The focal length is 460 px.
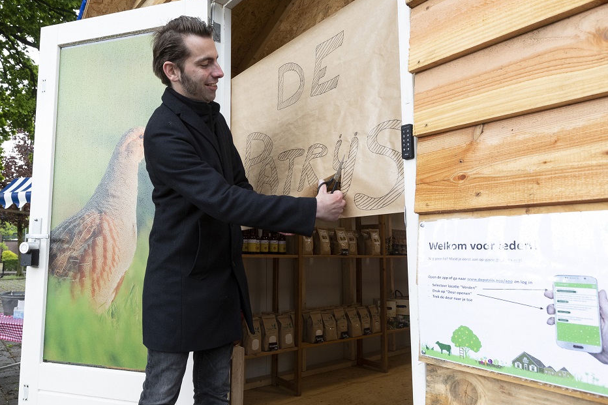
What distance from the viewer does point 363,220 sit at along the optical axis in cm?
525

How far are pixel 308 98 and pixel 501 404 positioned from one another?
1.27 metres

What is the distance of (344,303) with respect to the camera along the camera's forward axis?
4.95 m

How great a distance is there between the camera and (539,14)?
1.06 metres

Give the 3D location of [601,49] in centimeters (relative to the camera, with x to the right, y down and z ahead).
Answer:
(61, -31, 96)

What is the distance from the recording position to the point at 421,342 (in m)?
1.27

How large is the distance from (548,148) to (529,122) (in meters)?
0.08

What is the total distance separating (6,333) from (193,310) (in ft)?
10.7

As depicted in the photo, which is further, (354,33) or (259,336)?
(259,336)

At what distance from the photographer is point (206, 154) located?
5.05 feet

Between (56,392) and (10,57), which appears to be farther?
(10,57)

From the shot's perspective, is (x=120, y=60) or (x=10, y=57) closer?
(x=120, y=60)

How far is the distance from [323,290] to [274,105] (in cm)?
307

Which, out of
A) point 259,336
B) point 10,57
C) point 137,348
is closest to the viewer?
point 137,348

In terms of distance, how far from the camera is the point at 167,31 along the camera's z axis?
1606 millimetres

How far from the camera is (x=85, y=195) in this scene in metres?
2.30

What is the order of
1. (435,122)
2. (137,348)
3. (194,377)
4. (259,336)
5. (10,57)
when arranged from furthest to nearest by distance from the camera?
1. (10,57)
2. (259,336)
3. (137,348)
4. (194,377)
5. (435,122)

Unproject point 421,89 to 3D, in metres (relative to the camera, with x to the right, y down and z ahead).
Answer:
(0.34, -0.32, 1.32)

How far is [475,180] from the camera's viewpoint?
1.16m

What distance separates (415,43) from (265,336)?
3.00 metres

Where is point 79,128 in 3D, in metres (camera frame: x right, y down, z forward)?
(-1.16, -0.38, 2.38)

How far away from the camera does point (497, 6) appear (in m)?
1.15

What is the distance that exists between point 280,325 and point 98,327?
199 cm
